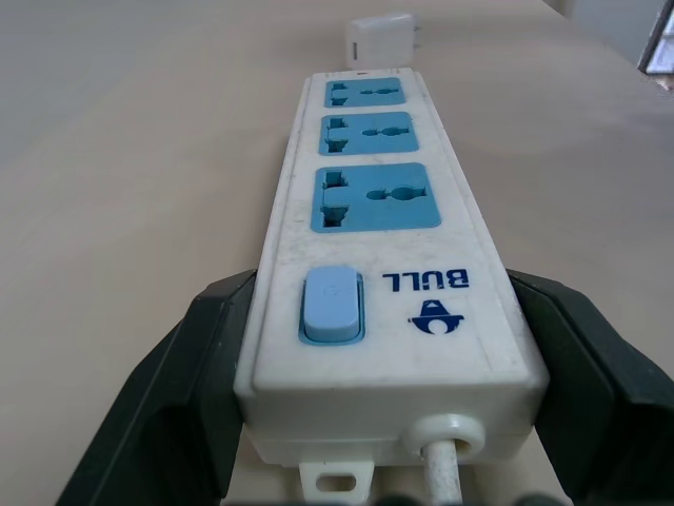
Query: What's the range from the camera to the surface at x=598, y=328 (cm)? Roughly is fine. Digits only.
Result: 7
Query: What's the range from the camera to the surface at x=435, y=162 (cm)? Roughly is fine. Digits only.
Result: 13
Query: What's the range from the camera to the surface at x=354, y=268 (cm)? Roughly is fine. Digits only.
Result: 9
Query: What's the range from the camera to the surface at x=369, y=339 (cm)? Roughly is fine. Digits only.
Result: 8
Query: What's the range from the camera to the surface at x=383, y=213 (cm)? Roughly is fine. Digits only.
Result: 11
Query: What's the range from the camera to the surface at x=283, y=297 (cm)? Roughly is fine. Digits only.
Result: 9
